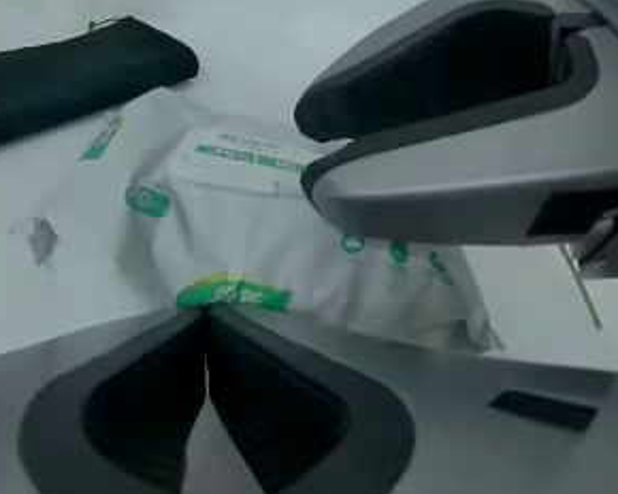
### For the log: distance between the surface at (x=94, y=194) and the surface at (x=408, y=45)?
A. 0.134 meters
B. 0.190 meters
A. 0.134 meters

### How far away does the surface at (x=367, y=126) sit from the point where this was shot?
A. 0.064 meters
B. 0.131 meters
B. 0.131 meters

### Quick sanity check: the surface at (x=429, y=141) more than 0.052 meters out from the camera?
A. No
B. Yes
B. Yes

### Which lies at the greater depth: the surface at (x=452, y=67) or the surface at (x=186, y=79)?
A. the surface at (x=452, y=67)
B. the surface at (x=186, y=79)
B. the surface at (x=186, y=79)

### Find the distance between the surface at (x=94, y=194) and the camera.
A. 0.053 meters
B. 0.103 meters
B. 0.103 meters

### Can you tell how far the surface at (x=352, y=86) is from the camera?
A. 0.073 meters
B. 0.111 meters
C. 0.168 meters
B. 0.111 meters

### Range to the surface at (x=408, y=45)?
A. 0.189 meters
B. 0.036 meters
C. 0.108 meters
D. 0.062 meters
C. 0.108 meters

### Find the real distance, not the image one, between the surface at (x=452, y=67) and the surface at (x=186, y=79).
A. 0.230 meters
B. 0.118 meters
A. 0.230 meters

